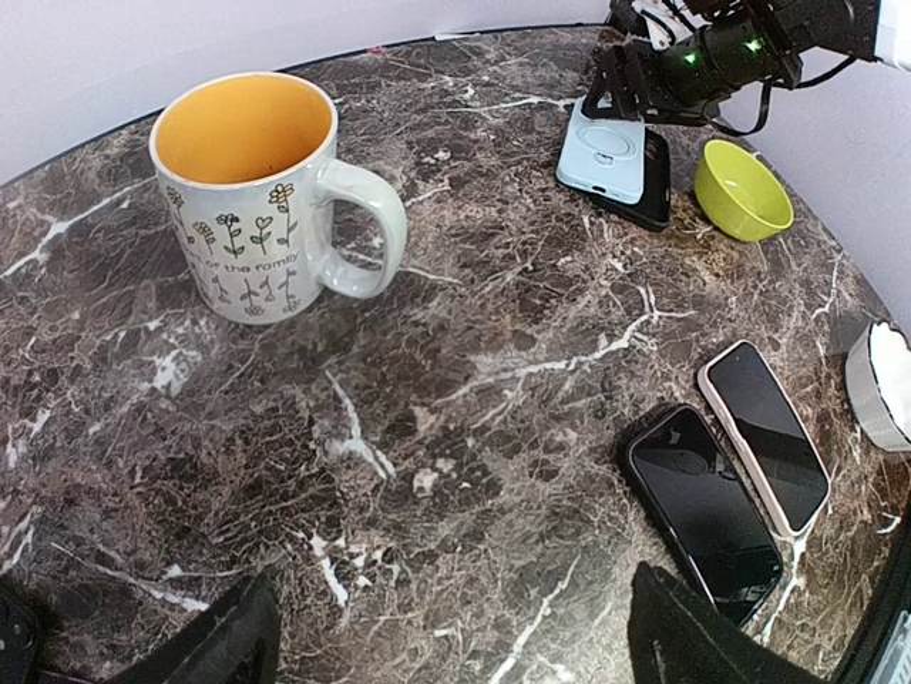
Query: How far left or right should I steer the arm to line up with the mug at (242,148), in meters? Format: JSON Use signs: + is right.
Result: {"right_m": -0.113}
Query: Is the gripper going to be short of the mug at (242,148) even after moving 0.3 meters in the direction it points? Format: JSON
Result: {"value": false}
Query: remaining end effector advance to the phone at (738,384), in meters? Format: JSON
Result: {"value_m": 0.217}
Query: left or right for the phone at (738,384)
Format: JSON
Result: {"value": "right"}
